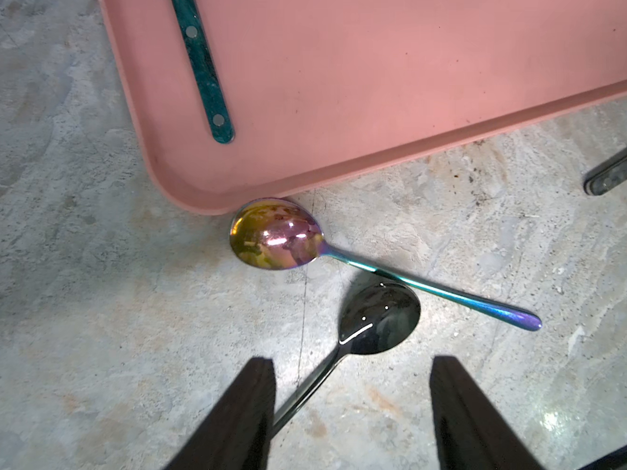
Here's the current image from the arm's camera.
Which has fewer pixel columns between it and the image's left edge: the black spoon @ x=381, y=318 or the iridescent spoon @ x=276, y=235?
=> the iridescent spoon
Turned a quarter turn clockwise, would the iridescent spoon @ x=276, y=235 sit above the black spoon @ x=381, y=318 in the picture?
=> yes
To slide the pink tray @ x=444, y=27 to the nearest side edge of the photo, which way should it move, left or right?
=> right
